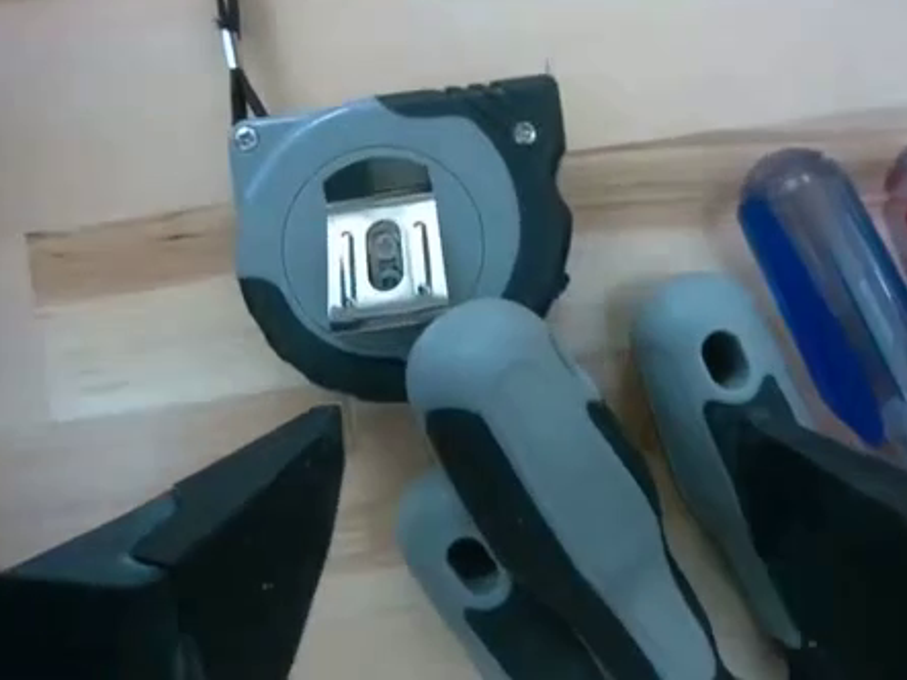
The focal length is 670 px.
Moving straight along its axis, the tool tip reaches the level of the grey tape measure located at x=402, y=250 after 2.0 centimetres.
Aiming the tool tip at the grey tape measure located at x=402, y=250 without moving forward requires 2.4 centimetres to the left and 2.6 centimetres up.
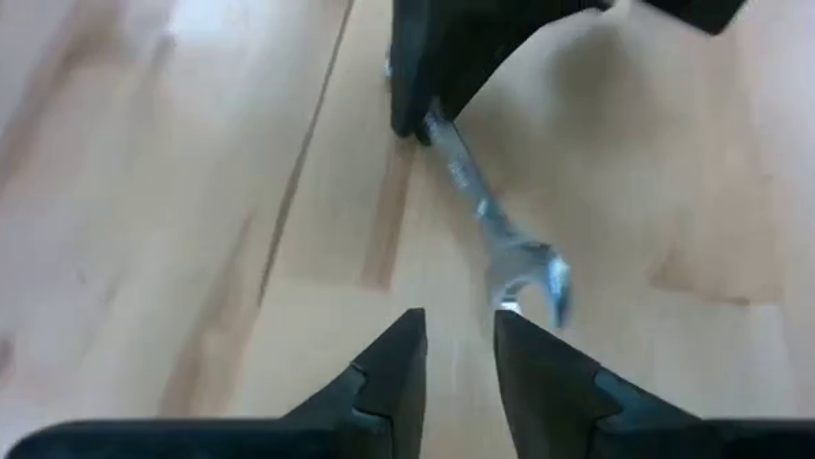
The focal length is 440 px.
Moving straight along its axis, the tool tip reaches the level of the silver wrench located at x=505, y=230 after 5.2 centimetres.
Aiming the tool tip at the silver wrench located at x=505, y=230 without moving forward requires 1.9 centimetres to the right and 0.9 centimetres up.
